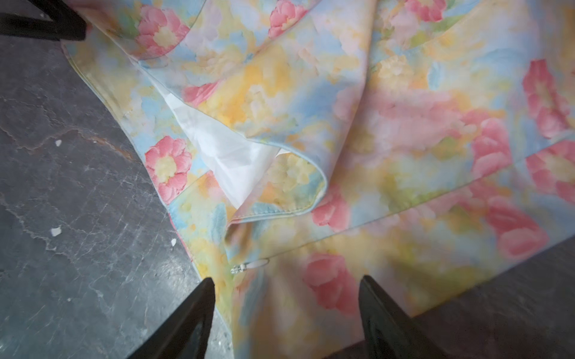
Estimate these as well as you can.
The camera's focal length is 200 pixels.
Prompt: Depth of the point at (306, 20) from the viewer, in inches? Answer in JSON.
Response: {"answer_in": 6.0}

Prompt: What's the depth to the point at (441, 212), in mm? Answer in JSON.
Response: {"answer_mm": 133}

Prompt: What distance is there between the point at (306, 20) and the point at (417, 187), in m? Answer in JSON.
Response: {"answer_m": 0.139}

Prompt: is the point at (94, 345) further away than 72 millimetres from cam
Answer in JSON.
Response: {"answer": true}

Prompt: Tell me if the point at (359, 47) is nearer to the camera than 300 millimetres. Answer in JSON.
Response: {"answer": true}

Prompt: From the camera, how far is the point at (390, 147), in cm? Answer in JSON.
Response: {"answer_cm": 14.6}

